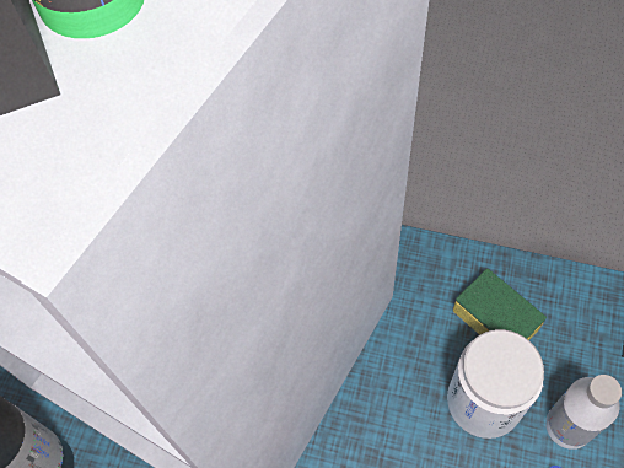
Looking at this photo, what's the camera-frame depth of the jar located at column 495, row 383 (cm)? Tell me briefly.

75.8 cm from the camera.

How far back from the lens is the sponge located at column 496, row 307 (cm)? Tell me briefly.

Around 89.3 cm.

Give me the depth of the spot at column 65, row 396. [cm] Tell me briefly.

Around 89.5 cm.

